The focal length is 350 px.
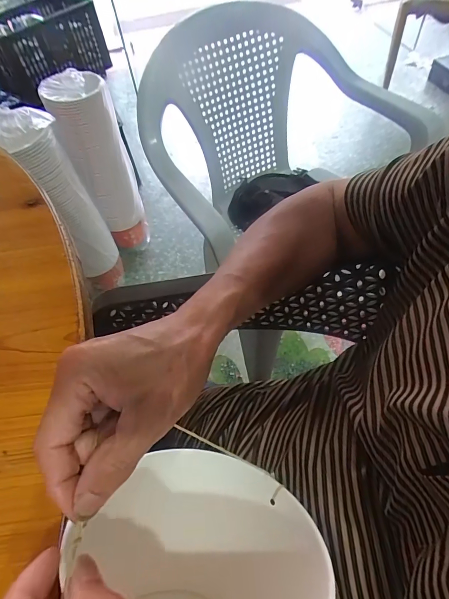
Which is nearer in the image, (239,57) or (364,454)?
(364,454)

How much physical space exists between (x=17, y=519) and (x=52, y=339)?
0.446 ft

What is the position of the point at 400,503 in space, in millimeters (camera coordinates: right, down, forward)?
(108, 125, 217)

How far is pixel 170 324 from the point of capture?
9.15 inches

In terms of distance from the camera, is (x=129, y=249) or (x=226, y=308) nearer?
(x=226, y=308)

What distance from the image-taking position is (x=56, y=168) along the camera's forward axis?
0.866m

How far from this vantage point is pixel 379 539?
0.747 feet

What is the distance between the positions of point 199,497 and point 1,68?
1637mm

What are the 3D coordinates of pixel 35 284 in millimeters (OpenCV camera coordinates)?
(-188, -14, 352)

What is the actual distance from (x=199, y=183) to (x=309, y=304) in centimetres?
130.4

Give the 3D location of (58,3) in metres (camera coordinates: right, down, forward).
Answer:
(-0.579, -1.035, 1.236)

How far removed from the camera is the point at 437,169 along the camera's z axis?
0.257m

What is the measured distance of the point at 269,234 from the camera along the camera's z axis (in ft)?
1.068

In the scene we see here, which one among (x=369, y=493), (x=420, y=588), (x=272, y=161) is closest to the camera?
(x=420, y=588)

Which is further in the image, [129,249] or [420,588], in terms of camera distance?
[129,249]

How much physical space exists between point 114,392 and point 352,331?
375mm

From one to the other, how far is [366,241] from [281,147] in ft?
2.291

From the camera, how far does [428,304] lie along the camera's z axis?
0.244 metres

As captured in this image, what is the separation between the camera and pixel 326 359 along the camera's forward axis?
1.094 m

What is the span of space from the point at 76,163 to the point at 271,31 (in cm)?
57.4

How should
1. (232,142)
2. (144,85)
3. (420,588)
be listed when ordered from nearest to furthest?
(420,588)
(144,85)
(232,142)

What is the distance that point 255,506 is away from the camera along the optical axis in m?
0.290

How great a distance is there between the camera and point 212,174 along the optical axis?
35.22 inches
